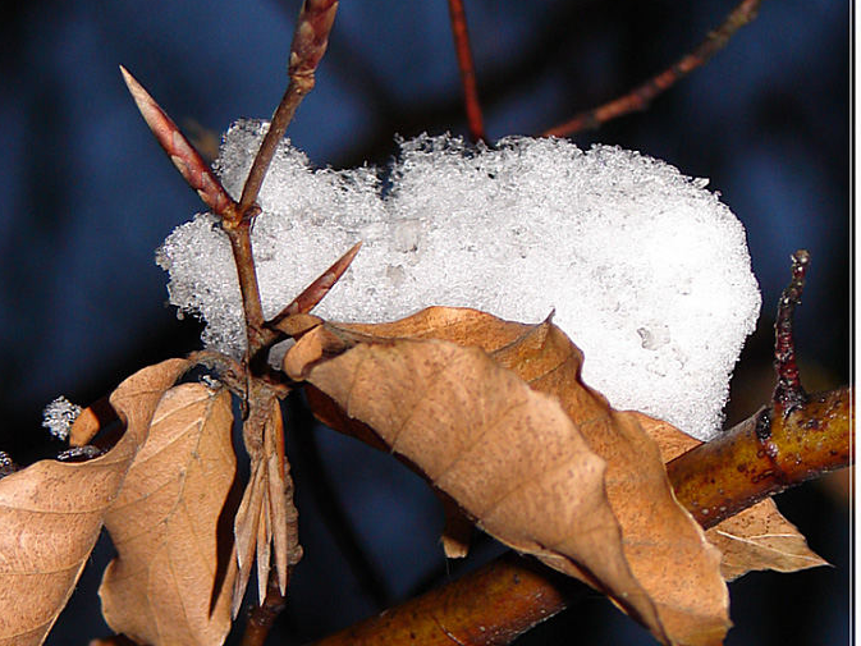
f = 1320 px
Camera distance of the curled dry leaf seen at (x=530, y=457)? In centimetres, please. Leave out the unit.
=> 13.3
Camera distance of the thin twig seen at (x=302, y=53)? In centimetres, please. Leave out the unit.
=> 13.2
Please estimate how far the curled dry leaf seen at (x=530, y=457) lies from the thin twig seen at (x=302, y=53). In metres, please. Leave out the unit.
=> 0.047
